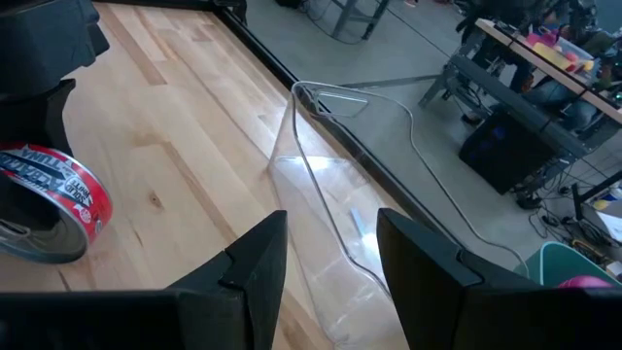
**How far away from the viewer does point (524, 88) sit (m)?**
2.440 m.

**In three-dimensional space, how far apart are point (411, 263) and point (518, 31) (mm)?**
3184 mm.

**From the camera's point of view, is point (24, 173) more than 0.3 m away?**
No.

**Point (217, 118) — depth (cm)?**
40.6 cm.

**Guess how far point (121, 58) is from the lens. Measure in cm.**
40.7 cm.

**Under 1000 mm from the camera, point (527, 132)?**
No.

